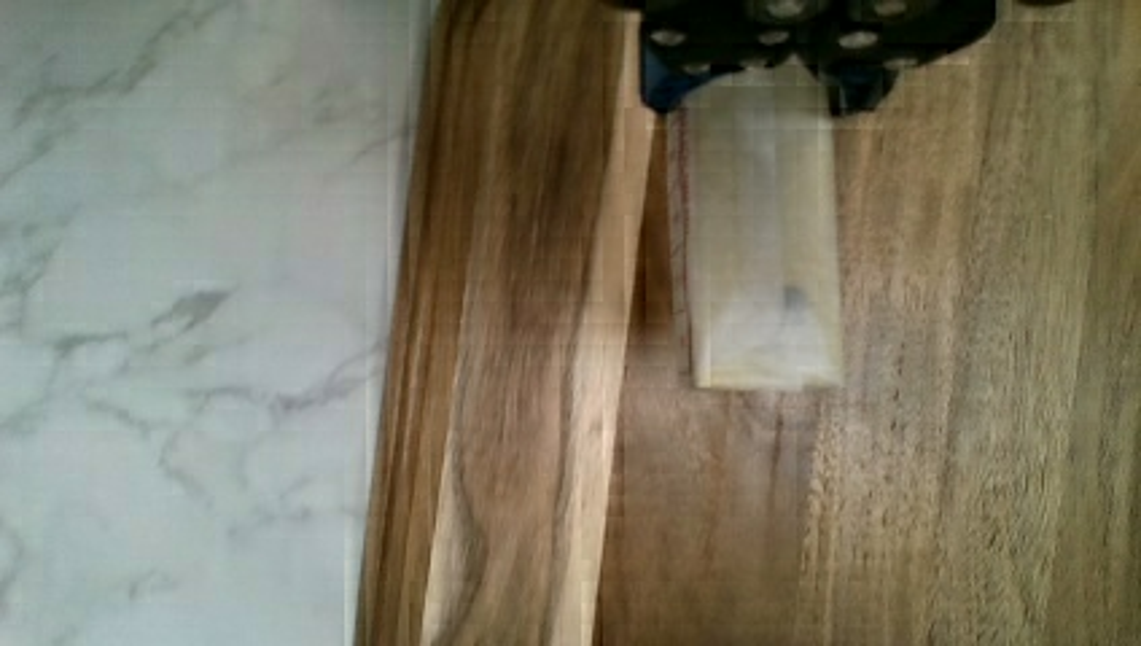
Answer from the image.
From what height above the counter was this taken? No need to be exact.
32 cm

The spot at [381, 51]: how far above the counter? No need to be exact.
0 cm

